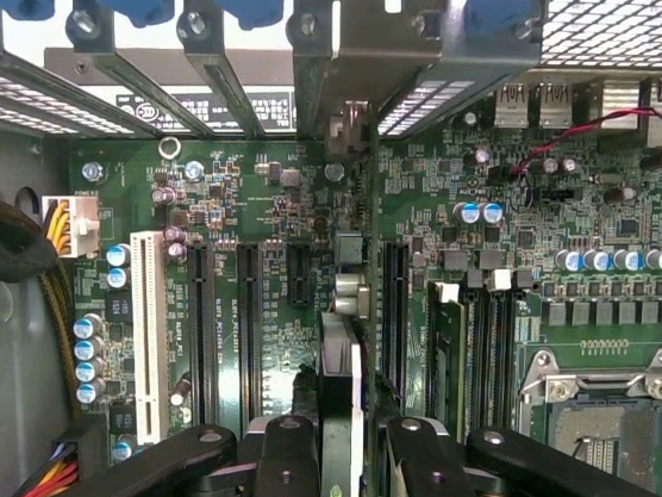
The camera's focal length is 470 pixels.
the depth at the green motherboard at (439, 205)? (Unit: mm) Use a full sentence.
Along the camera's viewing axis, the green motherboard at (439, 205) is 201 millimeters out.
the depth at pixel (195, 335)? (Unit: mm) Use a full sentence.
Along the camera's viewing axis, pixel (195, 335) is 198 millimeters out.
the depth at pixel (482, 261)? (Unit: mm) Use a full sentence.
Along the camera's viewing axis, pixel (482, 261) is 200 millimeters out.
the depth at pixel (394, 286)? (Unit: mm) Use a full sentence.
Along the camera's viewing axis, pixel (394, 286) is 198 millimeters out.
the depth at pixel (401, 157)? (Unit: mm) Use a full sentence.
Along the camera's viewing axis, pixel (401, 157) is 198 millimeters out.
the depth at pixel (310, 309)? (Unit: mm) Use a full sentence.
Along the camera's viewing axis, pixel (310, 309) is 201 millimeters out.
